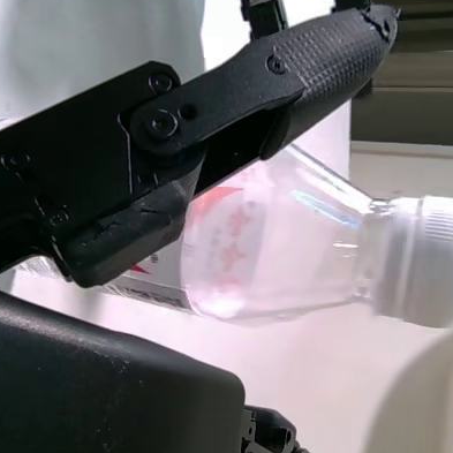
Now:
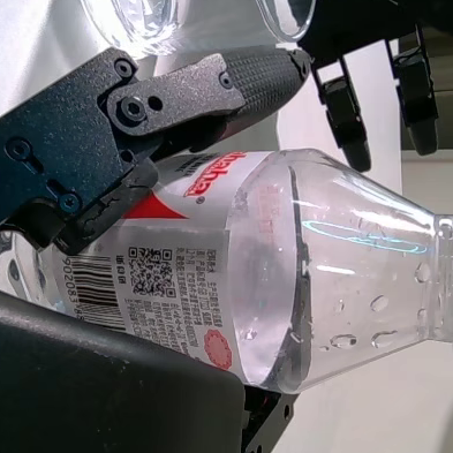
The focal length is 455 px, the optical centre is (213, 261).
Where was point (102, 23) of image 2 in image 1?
out of view
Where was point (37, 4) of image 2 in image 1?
out of view
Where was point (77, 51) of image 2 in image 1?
out of view
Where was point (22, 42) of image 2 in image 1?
out of view
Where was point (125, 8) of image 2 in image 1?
out of view
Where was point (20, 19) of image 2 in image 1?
out of view
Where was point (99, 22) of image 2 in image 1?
out of view
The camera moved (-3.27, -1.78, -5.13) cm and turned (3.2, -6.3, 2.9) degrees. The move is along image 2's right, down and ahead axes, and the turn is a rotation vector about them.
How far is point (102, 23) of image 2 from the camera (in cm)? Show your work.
Match in image 1: out of view, so can't triangulate
Estimated depth ≈ 20.2 cm
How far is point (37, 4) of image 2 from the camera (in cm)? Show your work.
Match in image 1: out of view, so can't triangulate
Estimated depth ≈ 17.6 cm
